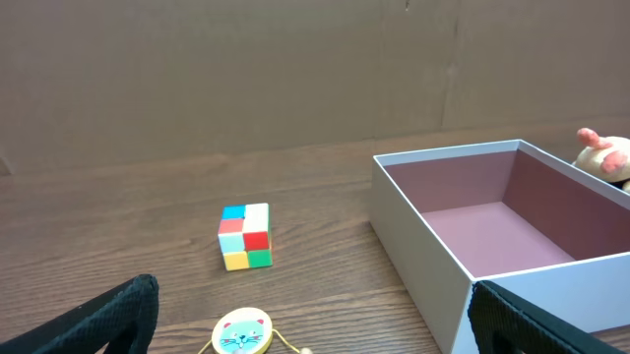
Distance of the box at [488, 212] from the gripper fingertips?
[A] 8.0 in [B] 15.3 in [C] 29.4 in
B

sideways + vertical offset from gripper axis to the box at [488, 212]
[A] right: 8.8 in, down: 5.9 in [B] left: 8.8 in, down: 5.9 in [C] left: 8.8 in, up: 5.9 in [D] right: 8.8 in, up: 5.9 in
A

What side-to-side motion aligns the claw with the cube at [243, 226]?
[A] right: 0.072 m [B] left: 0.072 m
B

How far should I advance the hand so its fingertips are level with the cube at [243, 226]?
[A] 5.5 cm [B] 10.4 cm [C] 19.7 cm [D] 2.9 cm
C

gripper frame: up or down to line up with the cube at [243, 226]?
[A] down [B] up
A

